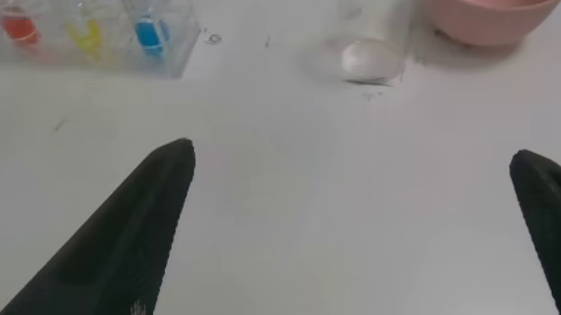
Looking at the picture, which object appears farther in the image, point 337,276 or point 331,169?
point 331,169

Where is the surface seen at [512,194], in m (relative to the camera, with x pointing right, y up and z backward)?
(0.196, -0.031, -0.344)

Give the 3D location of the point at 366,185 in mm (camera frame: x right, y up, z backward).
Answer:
(74, -24, -364)

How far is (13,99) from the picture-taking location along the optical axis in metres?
0.47

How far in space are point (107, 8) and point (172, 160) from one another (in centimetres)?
45.4

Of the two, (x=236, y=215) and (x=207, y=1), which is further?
(x=207, y=1)

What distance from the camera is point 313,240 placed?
0.34m

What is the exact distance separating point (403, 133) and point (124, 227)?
0.34 meters

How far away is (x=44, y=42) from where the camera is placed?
1.674 feet

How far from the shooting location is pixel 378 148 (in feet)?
1.27

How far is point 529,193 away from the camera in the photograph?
0.339 ft

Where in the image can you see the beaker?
[374, 27]

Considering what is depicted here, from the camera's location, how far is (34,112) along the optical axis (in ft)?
1.50

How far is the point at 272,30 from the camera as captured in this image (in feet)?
1.66

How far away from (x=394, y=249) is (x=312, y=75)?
211mm

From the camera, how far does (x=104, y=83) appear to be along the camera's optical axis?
475mm

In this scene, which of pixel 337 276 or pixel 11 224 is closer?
pixel 337 276

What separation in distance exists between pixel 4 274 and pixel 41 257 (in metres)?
0.03
